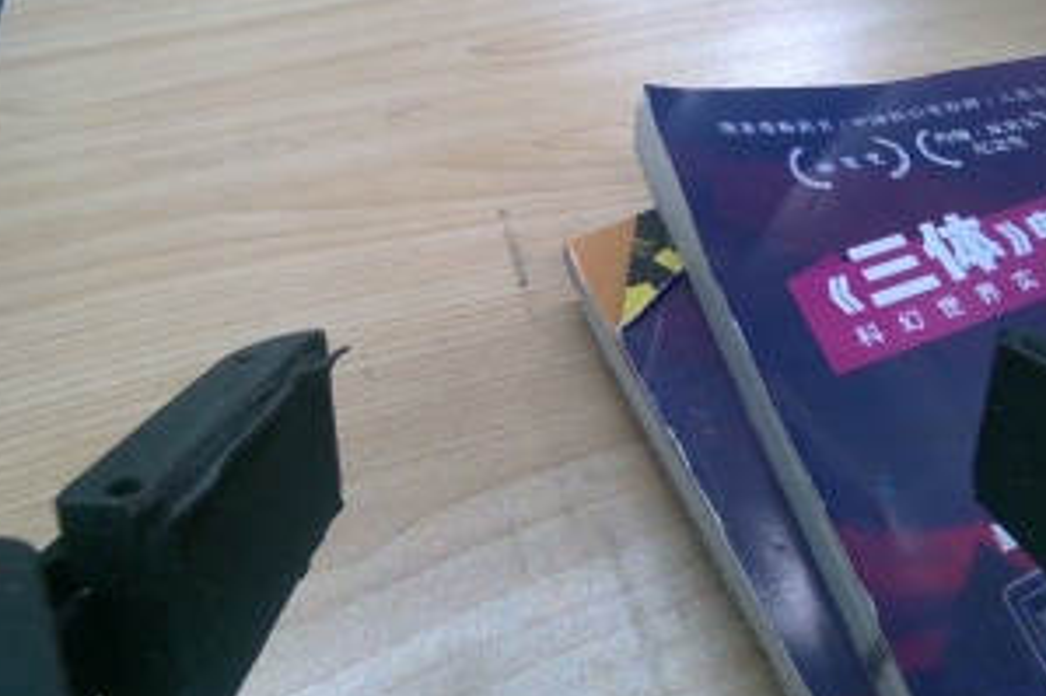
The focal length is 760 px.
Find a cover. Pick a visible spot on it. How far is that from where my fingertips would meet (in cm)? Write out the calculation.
Where the fingertips would meet: at (639, 372), depth ≈ 11.4 cm
Cover: at (641, 313), depth ≈ 16.4 cm
Ahead = object depth − fingertip depth = 16.4 − 11.4 = 5.0 cm
Right of the fingertips ≈ 0.5 cm
Down from the fingertips ≈ -1.0 cm
Distance = √(ahead² + right² + down²) = √(5.0² + 0.5² + (-1.0)²) = 5.1 cm
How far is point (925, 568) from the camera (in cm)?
12.0
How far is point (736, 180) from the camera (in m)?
0.171
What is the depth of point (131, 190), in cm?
22.4
